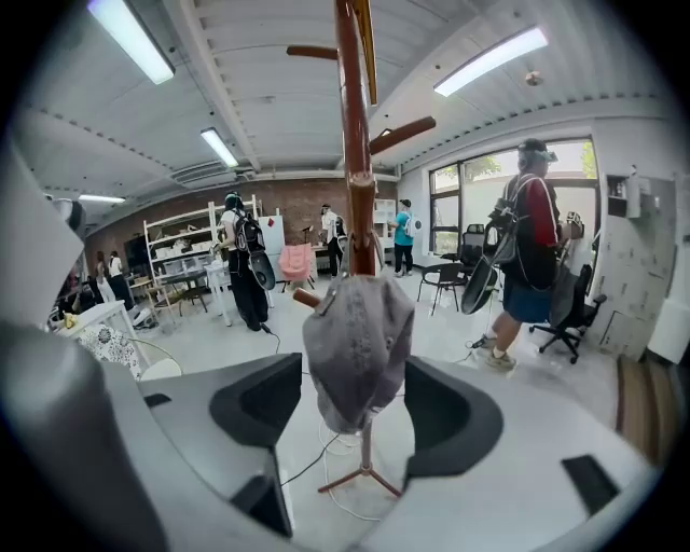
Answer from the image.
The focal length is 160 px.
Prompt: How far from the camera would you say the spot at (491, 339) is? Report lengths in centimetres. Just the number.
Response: 116

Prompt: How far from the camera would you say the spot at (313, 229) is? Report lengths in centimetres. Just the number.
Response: 413

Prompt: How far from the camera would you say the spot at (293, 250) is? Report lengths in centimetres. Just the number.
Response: 348

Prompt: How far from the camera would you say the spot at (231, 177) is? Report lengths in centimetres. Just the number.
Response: 290

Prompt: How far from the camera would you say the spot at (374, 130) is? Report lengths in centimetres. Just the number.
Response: 234

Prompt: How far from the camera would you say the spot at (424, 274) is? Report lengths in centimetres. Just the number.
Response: 194

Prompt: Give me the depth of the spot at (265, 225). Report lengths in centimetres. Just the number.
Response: 323

